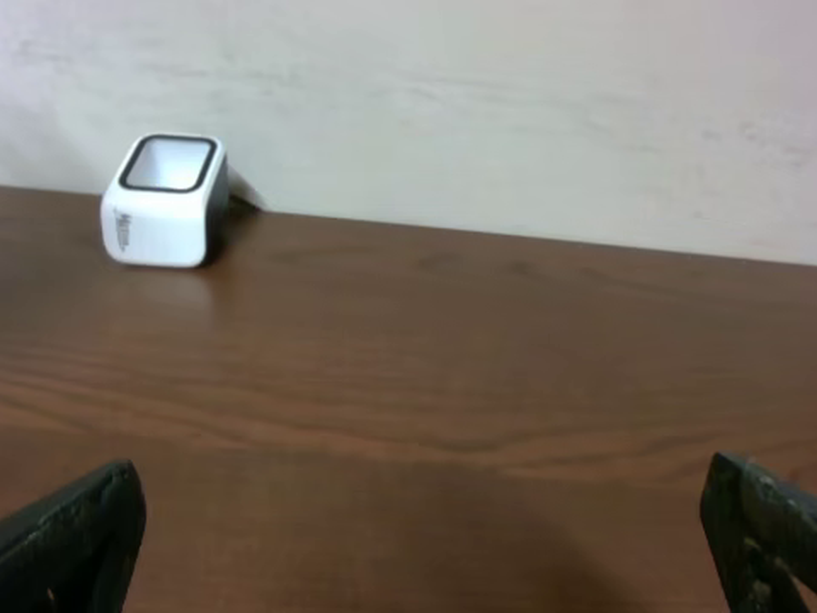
Input: How far should you strafe to line up with the scanner? Answer in a sentence.
Output: Laterally, the scanner lies away from the gripper tips by 20.7 cm left.
Input: How far must the jaws travel forward to reach the level of the scanner? Answer in a sentence.
Output: In the pointing direction, the distance still to close between the jaws and the scanner is 37.4 cm.
